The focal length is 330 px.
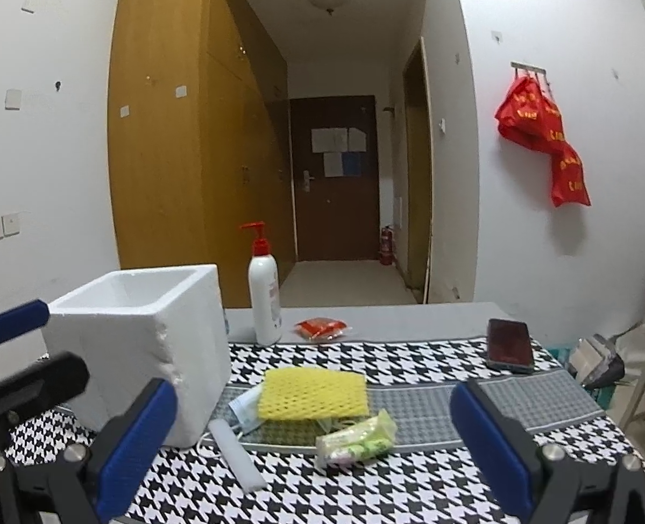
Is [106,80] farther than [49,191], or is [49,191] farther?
[106,80]

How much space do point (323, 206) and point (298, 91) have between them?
1498mm

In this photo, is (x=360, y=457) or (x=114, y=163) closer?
(x=360, y=457)

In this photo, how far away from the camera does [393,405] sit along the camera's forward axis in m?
0.360

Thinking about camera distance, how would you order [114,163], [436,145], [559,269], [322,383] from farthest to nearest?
[436,145] → [114,163] → [559,269] → [322,383]

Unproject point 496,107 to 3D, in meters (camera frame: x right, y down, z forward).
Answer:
(0.761, -0.691, 1.188)

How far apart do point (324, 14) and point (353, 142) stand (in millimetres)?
1660

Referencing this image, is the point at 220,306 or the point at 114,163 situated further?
the point at 114,163

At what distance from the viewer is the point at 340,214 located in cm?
400.4

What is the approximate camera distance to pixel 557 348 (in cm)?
141.5

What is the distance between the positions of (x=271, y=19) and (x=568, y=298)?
122.31 inches

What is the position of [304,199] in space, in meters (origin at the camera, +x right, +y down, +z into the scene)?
(-0.221, -0.769, 3.991)

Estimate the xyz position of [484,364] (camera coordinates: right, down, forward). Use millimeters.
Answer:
(240, 146, 427)

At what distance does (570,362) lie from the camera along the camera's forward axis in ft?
4.253

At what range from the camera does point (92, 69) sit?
3.951 ft

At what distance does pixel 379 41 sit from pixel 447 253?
2.664 metres

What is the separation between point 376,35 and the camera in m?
2.842

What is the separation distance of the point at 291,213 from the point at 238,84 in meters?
2.106

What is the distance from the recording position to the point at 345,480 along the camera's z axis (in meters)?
0.254

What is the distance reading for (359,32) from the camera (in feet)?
9.040

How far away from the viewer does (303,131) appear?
379.4 centimetres

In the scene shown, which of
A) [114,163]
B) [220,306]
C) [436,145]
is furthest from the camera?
[436,145]

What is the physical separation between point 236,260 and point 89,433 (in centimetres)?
173.5
